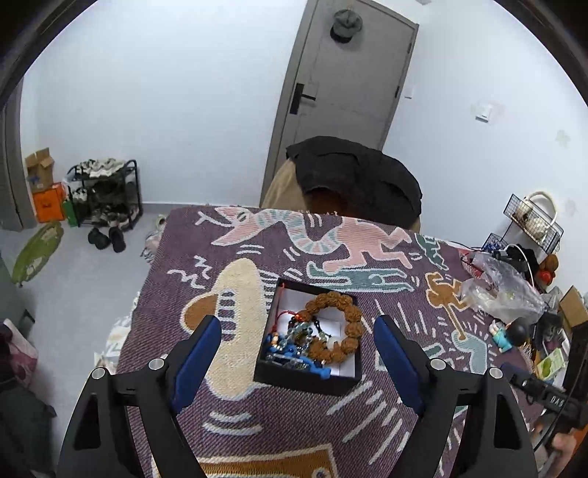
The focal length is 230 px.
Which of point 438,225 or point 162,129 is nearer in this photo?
point 438,225

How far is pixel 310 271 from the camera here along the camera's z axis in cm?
38.8

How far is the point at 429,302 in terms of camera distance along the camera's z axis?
39.1 centimetres

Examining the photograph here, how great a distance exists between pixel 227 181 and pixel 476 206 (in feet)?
5.436

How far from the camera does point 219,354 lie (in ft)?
0.780

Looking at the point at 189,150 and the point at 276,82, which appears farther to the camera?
the point at 189,150

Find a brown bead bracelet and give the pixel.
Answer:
(340, 329)

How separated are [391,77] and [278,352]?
194.0cm

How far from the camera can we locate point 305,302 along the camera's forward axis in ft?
0.969

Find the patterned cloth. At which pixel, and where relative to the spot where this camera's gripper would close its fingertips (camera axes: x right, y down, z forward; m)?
[279,423], offset (-0.017, 0.141, 0.060)

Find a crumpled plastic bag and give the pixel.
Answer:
(500,291)

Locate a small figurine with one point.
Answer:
(509,333)

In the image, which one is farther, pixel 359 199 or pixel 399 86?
pixel 399 86

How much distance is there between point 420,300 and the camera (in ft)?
1.276

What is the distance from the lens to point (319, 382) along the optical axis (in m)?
0.200

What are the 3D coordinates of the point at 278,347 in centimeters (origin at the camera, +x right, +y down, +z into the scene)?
(-1.7, 8.8, 20.5)

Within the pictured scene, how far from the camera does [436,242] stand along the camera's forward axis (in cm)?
57.0

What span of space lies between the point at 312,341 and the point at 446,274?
0.439m

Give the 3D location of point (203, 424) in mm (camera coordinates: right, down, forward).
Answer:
(-94, 171, 167)

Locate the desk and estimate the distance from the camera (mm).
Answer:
[368,423], 201 mm

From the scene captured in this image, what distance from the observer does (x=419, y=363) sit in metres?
0.067

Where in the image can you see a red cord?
(274, 327)

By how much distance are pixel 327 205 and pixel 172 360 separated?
644 mm
